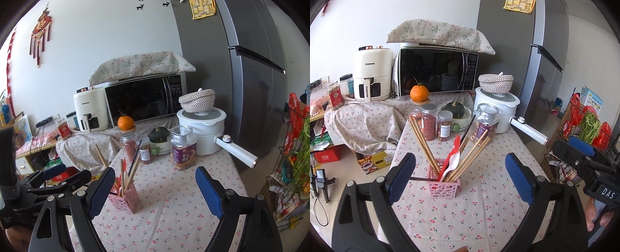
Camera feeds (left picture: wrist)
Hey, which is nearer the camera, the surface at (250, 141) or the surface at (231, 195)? surface at (231, 195)
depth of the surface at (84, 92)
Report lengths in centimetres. 60.8
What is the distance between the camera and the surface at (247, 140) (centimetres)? 55.6
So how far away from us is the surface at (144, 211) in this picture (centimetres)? 32.8
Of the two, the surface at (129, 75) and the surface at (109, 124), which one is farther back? surface at (109, 124)
